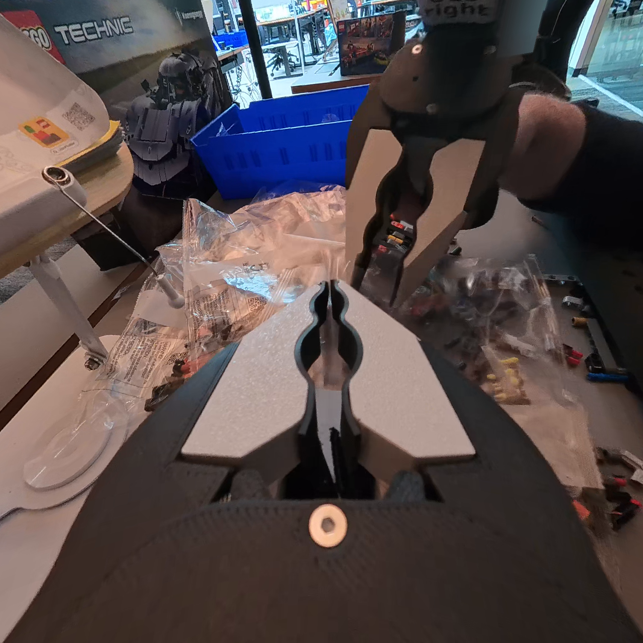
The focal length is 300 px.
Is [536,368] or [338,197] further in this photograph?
[338,197]

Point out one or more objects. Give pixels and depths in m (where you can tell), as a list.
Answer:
- clear plastic bag (517, 345)
- white booklet stand (63, 458): 0.239 m
- blue bin (274, 150): 0.456 m
- set box (126, 44): 0.380 m

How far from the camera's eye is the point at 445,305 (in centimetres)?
28.6

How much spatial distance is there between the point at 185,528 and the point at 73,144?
0.757 feet

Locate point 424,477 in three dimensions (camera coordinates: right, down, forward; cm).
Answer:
(2.1, 3.1, 6.0)

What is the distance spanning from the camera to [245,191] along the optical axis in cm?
52.4

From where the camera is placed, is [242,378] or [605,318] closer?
[242,378]

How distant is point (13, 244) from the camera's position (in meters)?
0.16

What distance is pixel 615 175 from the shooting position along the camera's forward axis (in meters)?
0.24

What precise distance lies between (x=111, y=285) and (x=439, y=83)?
432 millimetres

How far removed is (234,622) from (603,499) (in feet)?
0.75

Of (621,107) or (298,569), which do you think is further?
(621,107)

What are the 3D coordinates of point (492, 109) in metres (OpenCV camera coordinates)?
(0.094, -0.115, 0.159)

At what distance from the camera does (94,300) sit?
39.4 cm

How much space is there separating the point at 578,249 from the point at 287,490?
1.123 ft

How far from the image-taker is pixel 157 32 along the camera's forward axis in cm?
42.2

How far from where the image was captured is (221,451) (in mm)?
66

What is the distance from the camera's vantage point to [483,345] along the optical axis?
0.846 feet
